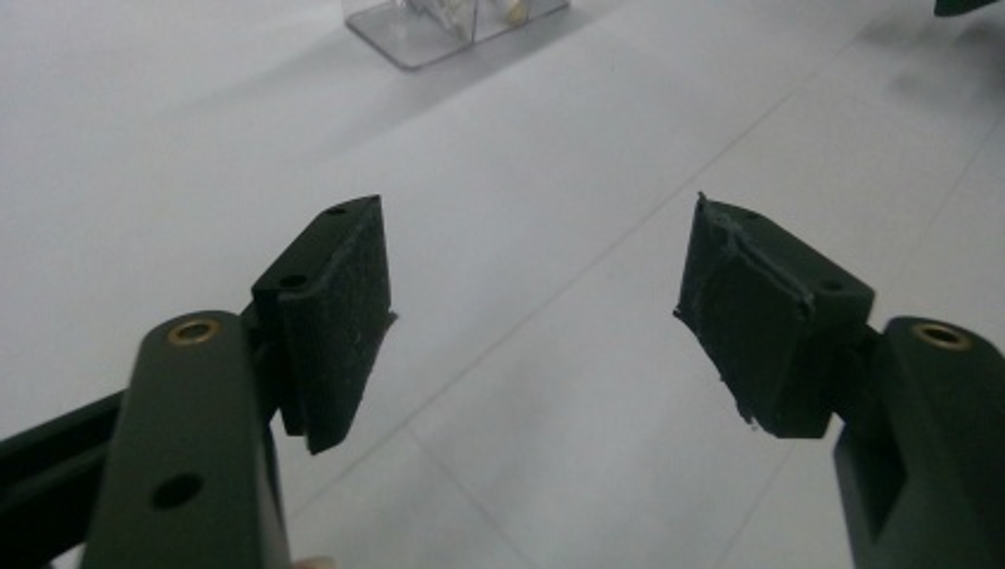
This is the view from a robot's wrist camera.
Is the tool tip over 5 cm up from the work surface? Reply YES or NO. YES.
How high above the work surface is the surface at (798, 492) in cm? 0.0 cm.
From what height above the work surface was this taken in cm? 15.7 cm.
